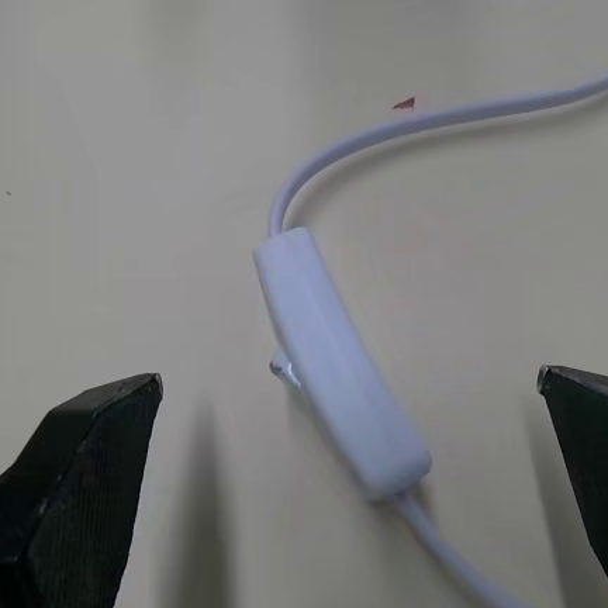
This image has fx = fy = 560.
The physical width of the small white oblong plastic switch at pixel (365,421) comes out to 0.6in.
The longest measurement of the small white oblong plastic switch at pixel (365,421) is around 2.3in.
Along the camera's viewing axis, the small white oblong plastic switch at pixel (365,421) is 4.1in out.
